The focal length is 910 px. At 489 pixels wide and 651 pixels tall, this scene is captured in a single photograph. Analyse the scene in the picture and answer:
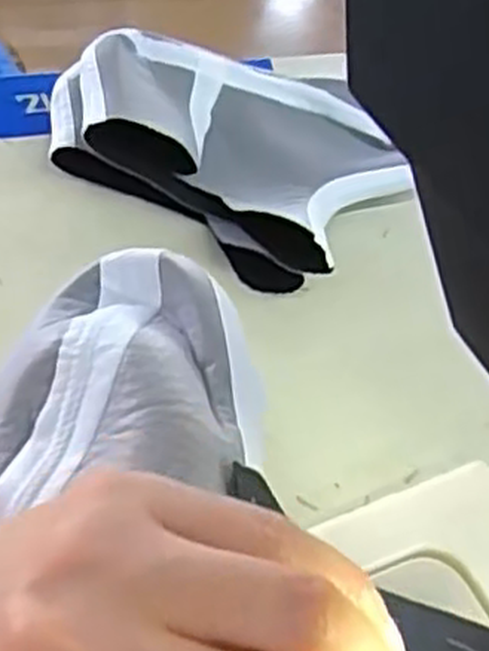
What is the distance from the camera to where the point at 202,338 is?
11.58 inches

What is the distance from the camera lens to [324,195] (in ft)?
1.982

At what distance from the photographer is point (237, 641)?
17.2 centimetres

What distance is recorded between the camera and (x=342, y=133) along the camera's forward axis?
643mm

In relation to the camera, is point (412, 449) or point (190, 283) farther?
point (412, 449)

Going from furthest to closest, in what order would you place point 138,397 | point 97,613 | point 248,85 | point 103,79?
1. point 248,85
2. point 103,79
3. point 138,397
4. point 97,613

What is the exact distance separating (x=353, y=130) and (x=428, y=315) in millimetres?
151

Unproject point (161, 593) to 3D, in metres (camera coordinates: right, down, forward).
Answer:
(-0.016, 0.049, 0.172)

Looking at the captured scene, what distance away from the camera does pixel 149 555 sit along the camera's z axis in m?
0.177

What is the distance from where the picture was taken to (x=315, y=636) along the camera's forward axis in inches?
6.82

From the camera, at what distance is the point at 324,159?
63.2 cm

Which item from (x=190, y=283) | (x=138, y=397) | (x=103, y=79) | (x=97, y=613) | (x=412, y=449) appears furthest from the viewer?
(x=103, y=79)

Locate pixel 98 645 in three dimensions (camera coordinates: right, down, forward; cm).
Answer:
(-2.6, 5.6, 16.3)

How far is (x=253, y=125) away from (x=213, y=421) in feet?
1.338

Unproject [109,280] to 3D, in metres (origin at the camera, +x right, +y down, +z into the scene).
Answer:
(-0.047, -0.016, 0.312)

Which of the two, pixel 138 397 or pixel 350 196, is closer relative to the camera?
pixel 138 397

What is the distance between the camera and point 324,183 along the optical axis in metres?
0.609

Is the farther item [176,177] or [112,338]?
[176,177]

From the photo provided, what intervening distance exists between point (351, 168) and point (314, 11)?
208.4cm

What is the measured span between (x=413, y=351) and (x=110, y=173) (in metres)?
0.223

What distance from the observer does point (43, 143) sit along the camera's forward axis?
23.94 inches

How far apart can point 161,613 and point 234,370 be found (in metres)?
0.123

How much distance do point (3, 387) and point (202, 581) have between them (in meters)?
0.132
